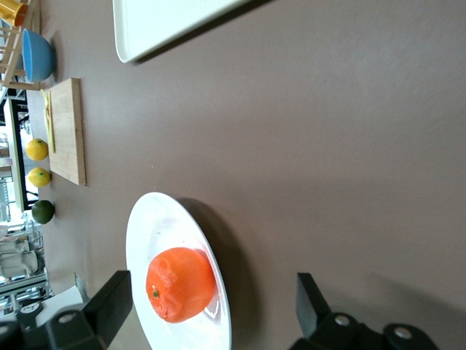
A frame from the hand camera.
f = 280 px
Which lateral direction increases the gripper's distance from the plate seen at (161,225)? right
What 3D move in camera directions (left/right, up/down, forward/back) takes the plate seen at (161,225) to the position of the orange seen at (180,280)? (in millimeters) right 43 / down 36 / back 94
